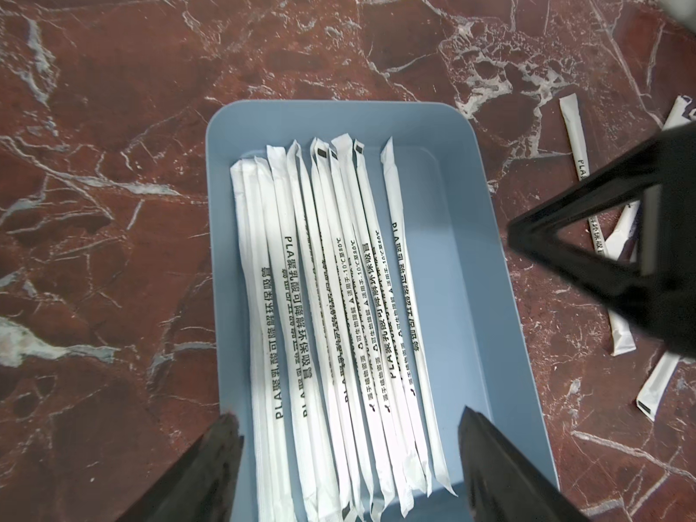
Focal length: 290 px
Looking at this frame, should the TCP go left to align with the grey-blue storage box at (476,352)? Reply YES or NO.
NO
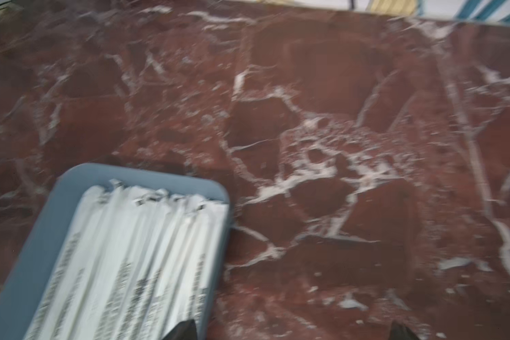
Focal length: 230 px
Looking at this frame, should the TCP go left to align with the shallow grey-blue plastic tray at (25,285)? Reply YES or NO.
YES
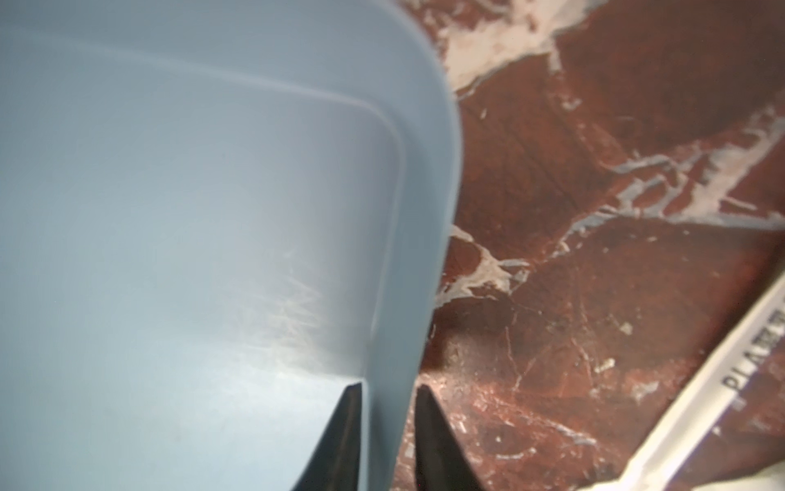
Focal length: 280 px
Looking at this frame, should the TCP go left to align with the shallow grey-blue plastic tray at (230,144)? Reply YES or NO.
YES
